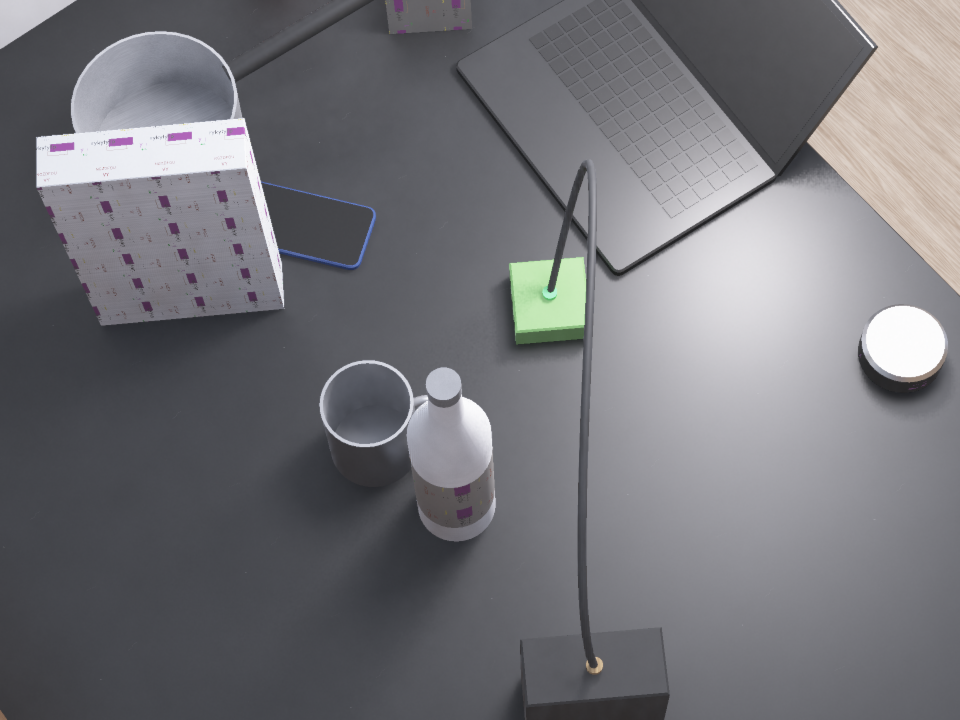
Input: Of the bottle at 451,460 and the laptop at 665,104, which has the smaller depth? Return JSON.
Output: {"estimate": "bottle"}
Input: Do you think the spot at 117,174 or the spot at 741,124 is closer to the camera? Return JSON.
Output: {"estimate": "spot at 117,174"}
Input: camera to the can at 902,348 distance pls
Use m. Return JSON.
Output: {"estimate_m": 2.02}
